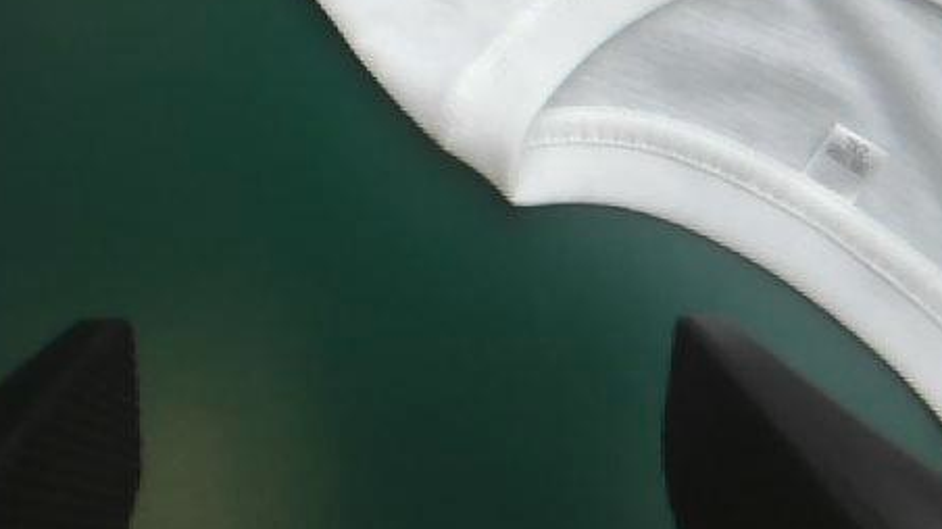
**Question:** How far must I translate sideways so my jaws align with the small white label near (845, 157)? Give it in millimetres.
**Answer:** Right by 114mm

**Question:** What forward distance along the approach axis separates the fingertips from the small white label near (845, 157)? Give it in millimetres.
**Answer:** Approximately 143mm

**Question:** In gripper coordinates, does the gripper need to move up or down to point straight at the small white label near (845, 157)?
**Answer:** Down

